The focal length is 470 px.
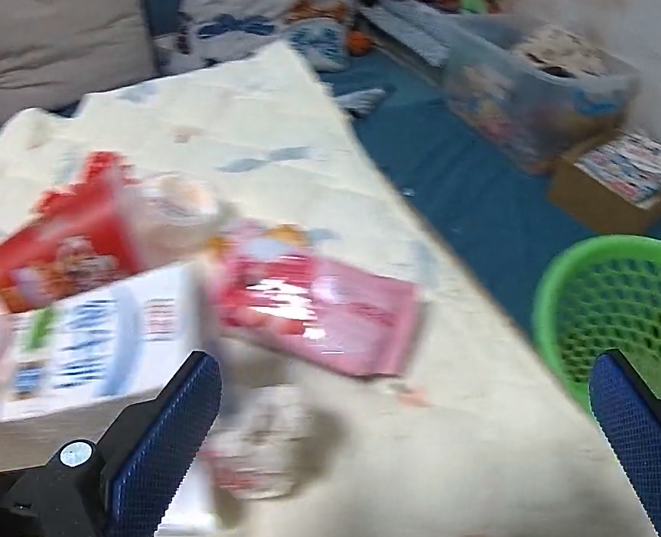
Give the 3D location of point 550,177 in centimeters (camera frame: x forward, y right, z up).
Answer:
(93.0, 47.5, 19.3)

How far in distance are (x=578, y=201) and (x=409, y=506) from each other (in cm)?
78.1

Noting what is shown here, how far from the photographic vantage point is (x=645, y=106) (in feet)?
2.779

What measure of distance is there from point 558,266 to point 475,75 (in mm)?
763

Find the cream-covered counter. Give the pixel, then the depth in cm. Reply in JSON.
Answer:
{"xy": [288, 133], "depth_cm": 46.3}

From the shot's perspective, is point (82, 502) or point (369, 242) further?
point (369, 242)

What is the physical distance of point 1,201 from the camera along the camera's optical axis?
0.394 m

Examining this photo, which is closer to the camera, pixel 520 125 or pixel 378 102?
pixel 520 125

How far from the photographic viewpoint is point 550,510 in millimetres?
207

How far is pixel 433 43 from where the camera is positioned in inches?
47.69

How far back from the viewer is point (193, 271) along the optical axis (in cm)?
20.0

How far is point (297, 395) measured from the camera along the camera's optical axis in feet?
0.679

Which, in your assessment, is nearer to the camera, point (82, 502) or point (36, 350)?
point (82, 502)

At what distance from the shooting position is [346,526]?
0.691 ft

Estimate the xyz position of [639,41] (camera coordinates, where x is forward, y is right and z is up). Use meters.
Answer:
(0.799, 0.683, 0.505)

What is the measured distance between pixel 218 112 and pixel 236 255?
0.899ft

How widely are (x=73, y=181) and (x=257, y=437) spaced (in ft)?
1.150

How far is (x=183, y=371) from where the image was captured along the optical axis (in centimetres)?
10.7
